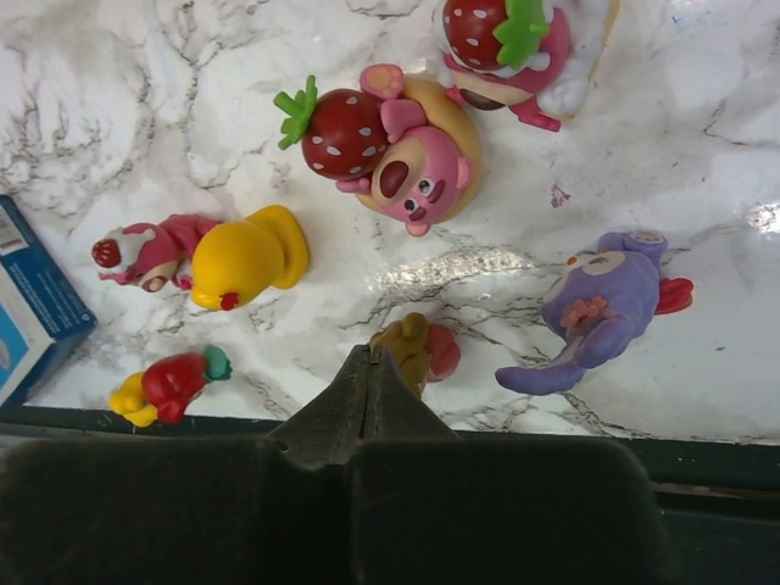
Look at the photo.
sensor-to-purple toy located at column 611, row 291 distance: 0.134 m
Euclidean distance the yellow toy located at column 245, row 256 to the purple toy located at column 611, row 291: 0.144 m
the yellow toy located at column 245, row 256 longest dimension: 0.055 m
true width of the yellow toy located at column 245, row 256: 0.033 m
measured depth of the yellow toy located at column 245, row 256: 0.204 m
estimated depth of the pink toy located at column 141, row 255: 0.225 m
